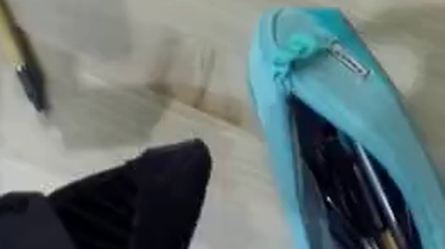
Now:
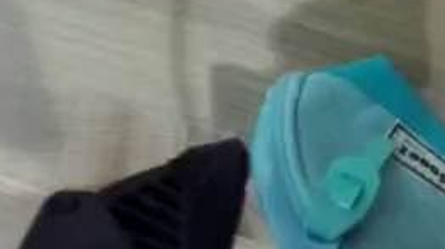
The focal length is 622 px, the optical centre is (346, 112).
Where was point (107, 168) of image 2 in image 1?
[157, 74]
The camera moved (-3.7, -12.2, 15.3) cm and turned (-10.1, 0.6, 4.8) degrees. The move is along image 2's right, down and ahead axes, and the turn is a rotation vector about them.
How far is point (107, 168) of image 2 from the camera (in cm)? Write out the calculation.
Match in image 1: (157, 74)
Lens distortion: small
Without the rotation = (157, 74) rotated by (10.1, -0.6, -4.8) degrees = (138, -22)
Parallax in y = -22 - 168 = -190 px
Pixels from centre = -22 - 112 = -134 px
Depth = (focal length · move down - pixels from centre · move ahead) / parallax = (622 · (-12.2) - (-134) · 15.3) / (-190) = (-7588.4 - (-2050.2)) / (-190) = -5538.2 / (-190) = 29.1 cm
